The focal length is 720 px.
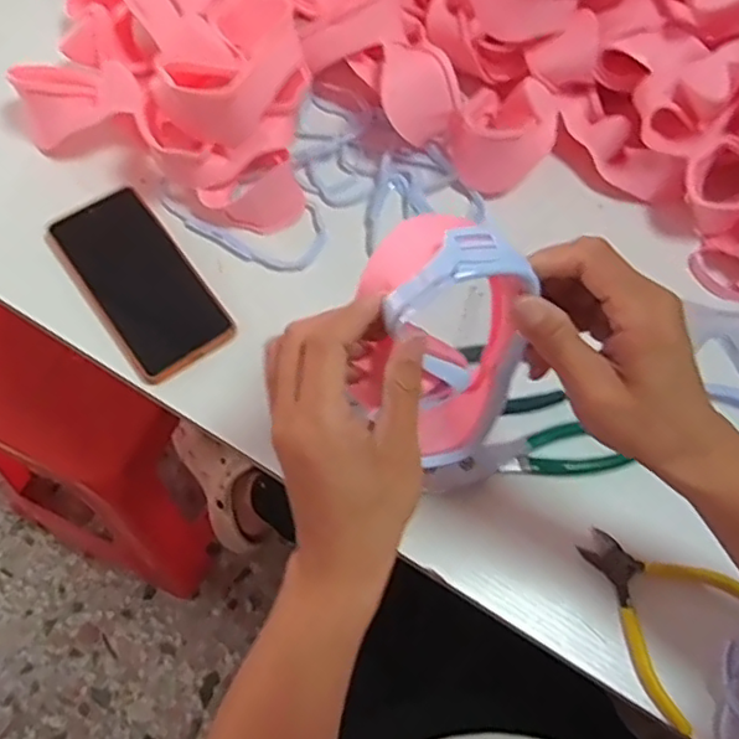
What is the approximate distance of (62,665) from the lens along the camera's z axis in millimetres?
1164

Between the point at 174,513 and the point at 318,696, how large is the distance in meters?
0.713

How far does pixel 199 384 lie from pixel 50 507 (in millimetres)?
705

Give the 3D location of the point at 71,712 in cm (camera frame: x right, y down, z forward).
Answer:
(-46.9, 53.9, 113.8)

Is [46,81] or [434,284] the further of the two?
[46,81]

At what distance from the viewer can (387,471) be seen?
31.7 centimetres

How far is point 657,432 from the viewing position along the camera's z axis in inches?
12.96

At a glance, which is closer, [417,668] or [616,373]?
[616,373]

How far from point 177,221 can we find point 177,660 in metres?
0.857

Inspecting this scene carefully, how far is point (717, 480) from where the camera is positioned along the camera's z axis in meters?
0.343

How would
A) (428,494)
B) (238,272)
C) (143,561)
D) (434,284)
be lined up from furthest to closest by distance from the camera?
(143,561) > (238,272) > (428,494) > (434,284)

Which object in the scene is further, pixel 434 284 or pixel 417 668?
pixel 417 668

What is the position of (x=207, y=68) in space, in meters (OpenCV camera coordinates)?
(-0.118, -0.220, 0.518)

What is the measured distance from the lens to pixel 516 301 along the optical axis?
33.9 centimetres

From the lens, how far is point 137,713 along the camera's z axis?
3.741 ft

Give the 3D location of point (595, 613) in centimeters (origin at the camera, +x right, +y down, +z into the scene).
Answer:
(15.3, 16.5, 49.1)

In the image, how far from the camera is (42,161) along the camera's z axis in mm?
603

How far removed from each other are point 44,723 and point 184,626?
24.6 centimetres

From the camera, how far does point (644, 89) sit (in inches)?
23.20

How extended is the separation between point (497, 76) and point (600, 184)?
13.2cm

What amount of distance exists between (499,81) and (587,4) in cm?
9.5

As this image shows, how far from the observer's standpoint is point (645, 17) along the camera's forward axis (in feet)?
1.955

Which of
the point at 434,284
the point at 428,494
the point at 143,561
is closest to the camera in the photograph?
the point at 434,284
